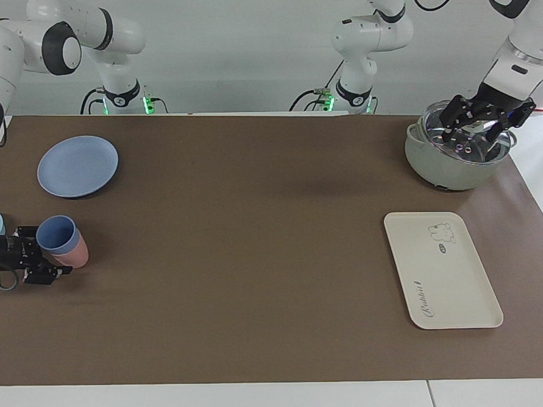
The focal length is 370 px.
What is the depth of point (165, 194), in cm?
106.2
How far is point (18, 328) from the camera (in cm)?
84.0
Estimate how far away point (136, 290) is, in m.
0.896
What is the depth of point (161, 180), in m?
1.086
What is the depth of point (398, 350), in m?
0.827
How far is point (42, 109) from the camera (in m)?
1.992
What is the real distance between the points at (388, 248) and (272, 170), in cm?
38.4
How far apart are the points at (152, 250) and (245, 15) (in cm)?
114.6
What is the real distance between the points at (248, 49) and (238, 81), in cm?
18.8
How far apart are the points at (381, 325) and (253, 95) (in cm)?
140.0
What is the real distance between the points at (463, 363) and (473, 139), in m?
0.627
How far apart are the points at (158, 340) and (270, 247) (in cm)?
34.6
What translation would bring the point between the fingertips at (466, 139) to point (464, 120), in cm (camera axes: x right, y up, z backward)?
-3.9, 2.6, 5.9
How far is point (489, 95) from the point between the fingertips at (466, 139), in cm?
13.0
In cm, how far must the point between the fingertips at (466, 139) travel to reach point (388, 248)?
34.2
